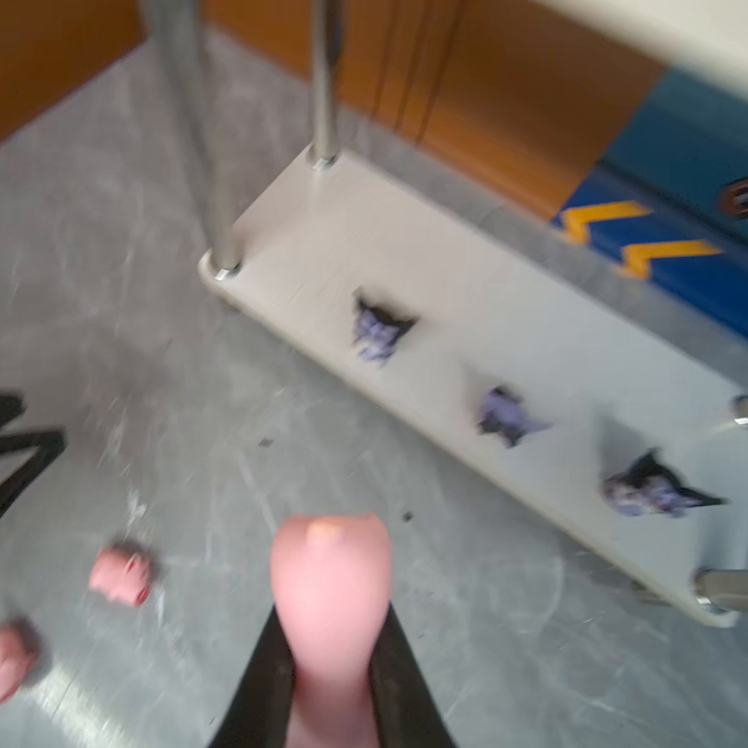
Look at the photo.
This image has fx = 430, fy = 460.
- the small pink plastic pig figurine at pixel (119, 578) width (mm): 42
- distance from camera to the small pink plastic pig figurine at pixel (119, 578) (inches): 12.5
